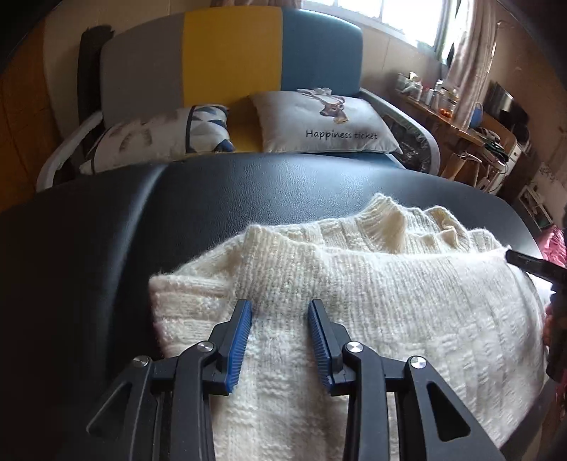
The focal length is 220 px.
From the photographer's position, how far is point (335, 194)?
241 millimetres

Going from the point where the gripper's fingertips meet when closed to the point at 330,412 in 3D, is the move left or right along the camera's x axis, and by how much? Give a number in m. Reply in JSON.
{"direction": "right", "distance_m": 0.025}

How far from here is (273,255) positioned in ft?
0.44

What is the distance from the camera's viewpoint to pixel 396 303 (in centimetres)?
11.7

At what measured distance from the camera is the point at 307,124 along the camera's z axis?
60.9 centimetres

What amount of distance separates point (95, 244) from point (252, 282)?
192mm

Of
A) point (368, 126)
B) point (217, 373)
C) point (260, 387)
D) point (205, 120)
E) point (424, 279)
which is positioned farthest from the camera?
point (368, 126)

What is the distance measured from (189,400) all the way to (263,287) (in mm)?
79

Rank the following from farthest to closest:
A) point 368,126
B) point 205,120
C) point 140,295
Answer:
point 368,126 > point 205,120 > point 140,295

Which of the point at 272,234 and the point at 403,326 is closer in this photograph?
the point at 403,326

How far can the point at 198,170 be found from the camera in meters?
0.25

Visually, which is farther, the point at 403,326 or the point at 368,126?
the point at 368,126

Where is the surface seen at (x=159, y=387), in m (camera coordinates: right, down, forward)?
(-0.045, 0.053, 0.061)

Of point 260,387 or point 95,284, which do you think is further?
point 95,284

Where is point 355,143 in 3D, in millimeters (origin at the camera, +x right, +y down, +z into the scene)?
(264, -359, 658)

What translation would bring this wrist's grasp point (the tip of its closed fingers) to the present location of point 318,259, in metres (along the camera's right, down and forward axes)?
(0.025, -0.028, 0.004)

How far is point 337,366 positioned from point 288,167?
244 millimetres

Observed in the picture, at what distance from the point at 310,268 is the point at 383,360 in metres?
0.07

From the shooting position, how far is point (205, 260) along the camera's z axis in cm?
14.3

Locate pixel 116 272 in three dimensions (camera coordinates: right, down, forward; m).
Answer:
(-0.151, 0.023, 0.160)

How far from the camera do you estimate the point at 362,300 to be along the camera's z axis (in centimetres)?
11.8

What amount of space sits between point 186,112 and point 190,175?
1.647 ft

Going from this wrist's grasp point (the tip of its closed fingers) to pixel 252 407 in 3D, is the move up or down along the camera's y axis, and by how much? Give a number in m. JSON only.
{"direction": "down", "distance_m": 0.040}

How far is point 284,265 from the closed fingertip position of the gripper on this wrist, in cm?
2.4

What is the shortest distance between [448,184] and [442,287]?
31.2cm

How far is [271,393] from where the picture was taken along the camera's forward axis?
8.8 centimetres

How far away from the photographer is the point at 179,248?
18.2cm
